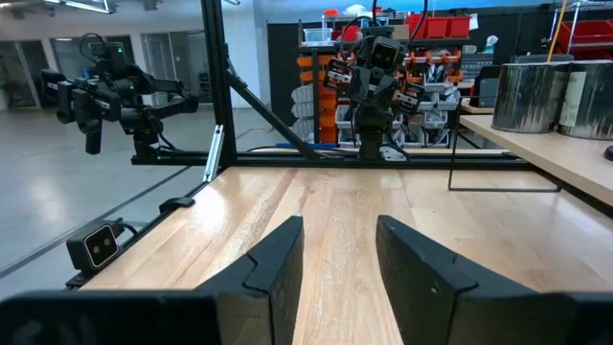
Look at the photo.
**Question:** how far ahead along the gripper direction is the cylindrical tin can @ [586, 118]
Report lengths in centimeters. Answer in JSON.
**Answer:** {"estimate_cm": 27.6}

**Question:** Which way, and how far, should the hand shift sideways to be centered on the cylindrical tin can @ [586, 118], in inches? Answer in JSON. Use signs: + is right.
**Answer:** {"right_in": 12.8}

